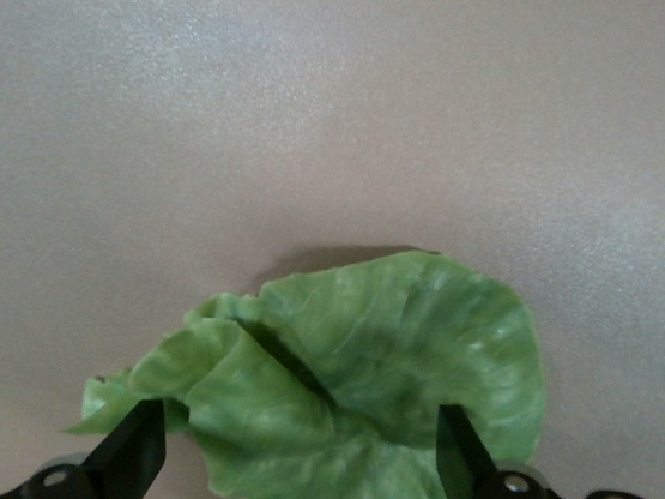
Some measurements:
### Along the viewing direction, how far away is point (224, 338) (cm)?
13.6 centimetres

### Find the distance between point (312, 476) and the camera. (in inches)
5.8 inches

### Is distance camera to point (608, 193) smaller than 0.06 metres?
nope

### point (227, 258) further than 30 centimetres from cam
nope

